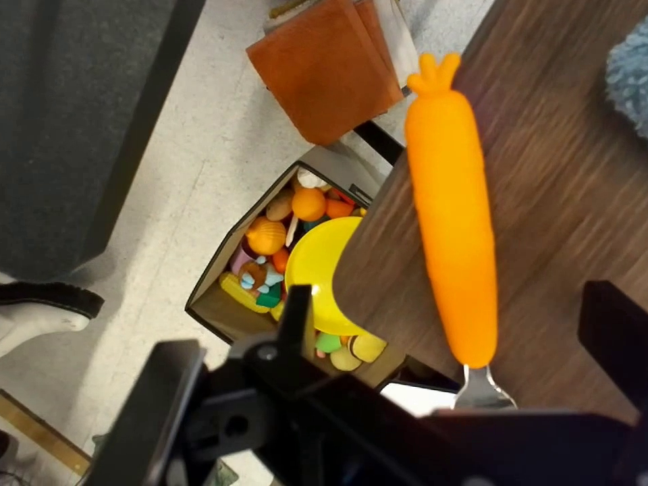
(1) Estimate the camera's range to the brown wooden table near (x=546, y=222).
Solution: approximately 6.1in
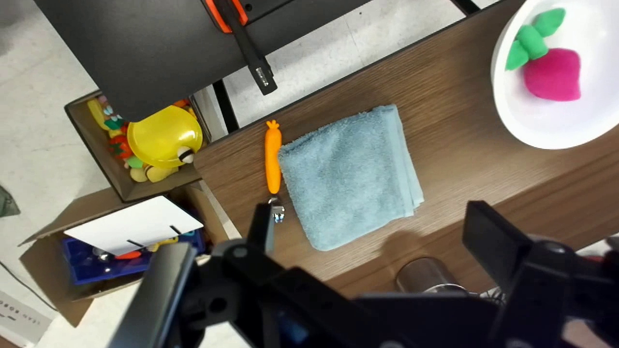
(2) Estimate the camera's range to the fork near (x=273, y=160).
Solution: approximately 17.2in
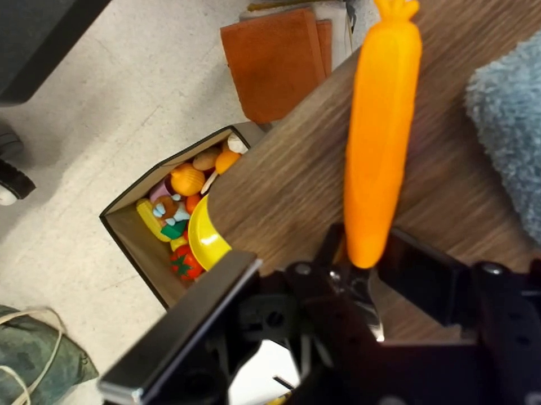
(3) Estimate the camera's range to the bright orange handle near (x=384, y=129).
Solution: approximately 5.3in
